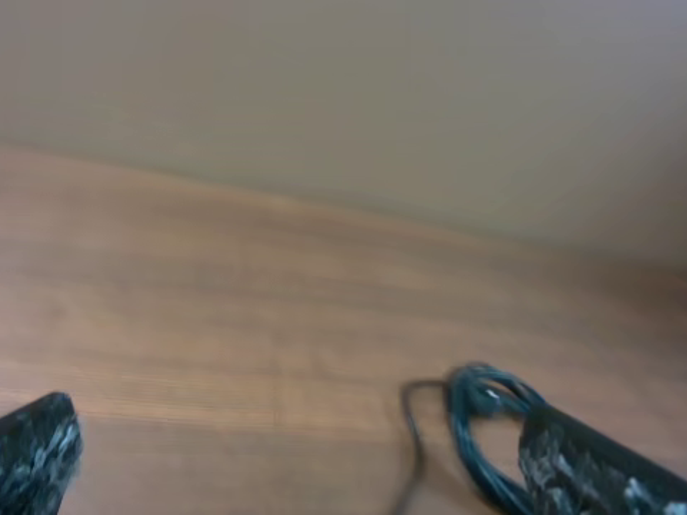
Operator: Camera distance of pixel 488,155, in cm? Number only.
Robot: 67.2
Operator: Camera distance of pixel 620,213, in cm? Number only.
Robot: 77.7
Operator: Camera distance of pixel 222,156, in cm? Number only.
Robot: 59.3
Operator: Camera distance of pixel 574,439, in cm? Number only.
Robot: 8.2
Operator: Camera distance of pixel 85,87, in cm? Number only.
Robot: 51.6
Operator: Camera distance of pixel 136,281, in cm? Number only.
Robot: 39.0
